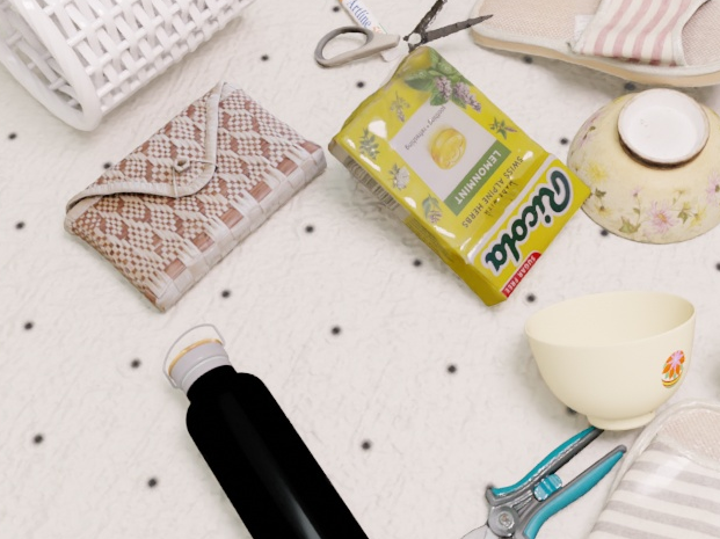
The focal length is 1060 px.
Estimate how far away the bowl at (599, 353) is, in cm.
73.8
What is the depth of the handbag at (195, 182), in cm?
85.2
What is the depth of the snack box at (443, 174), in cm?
81.5
